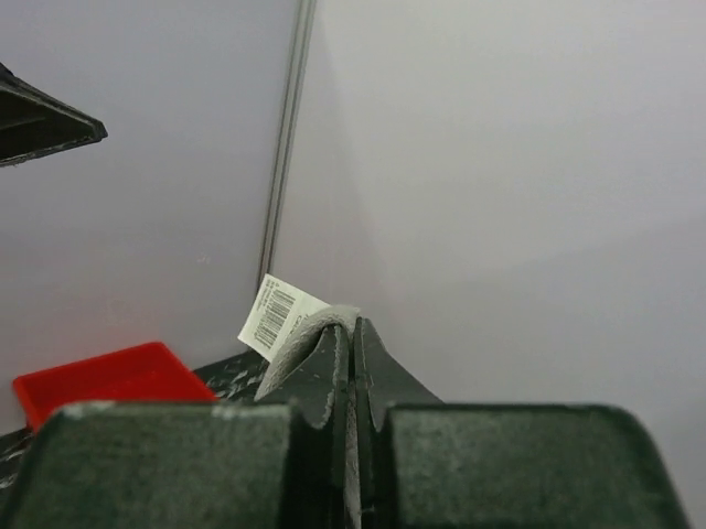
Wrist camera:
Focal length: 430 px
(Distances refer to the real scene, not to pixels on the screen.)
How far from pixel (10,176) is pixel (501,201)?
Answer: about 82.7 centimetres
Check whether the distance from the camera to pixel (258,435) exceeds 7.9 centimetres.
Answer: no
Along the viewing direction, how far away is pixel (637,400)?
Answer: about 66.3 centimetres
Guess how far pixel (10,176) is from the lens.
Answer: about 70.4 centimetres
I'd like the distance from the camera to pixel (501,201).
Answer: about 75.5 centimetres
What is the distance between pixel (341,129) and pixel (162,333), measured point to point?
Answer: about 64.1 centimetres
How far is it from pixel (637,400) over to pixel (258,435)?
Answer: about 79.3 centimetres
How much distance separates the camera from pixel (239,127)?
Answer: about 97.5 centimetres
